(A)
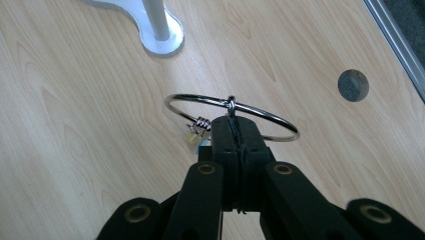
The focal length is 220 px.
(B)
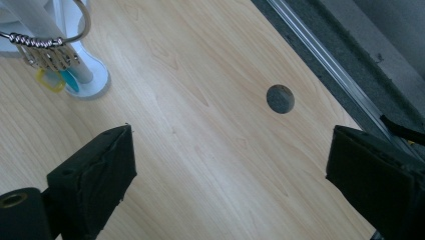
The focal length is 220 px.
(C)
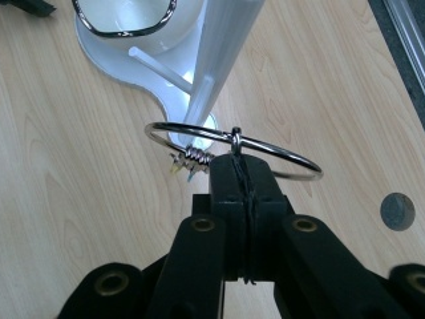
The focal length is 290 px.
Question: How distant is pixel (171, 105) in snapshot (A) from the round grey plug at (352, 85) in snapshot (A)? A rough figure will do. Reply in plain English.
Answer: Estimated: 27cm.

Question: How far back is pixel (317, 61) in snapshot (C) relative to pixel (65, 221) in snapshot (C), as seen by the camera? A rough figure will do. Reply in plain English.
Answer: Pixel (317, 61) in snapshot (C) is farther by 6cm.

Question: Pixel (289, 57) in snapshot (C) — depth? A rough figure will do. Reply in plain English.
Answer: Estimated at 37cm.

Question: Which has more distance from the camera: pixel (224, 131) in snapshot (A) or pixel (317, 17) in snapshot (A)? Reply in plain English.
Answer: Pixel (317, 17) in snapshot (A) is the more distant one.

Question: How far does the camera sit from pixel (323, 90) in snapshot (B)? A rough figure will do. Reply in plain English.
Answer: About 37cm.

